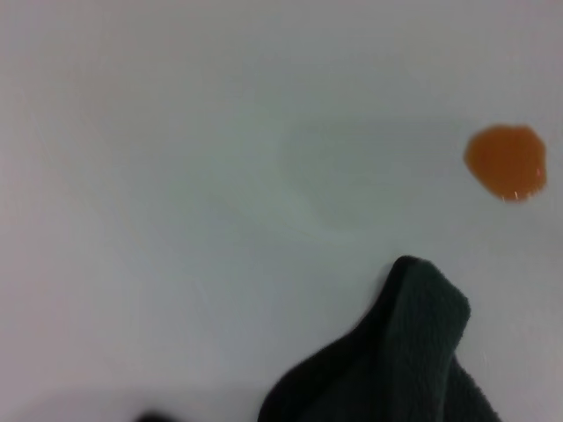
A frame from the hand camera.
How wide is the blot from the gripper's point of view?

40 mm

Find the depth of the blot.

266 mm

